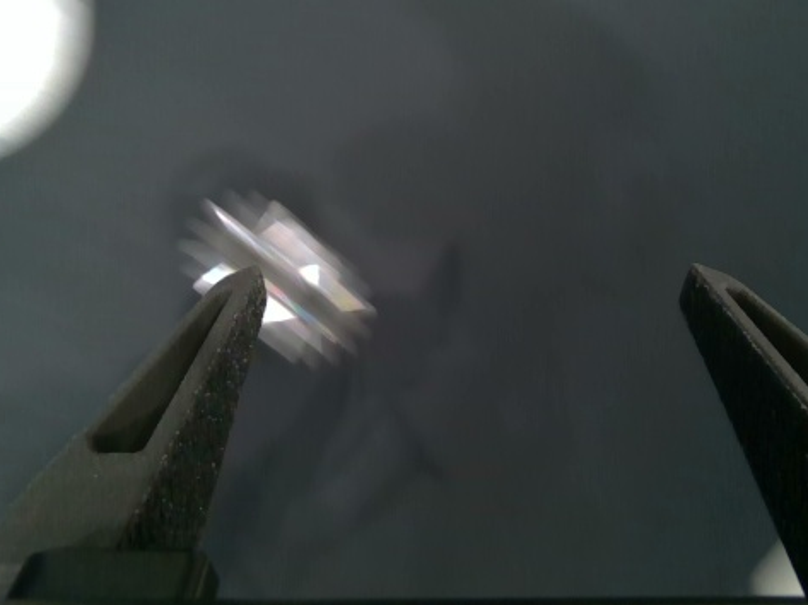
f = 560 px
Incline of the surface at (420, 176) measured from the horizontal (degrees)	0
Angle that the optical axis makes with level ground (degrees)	72
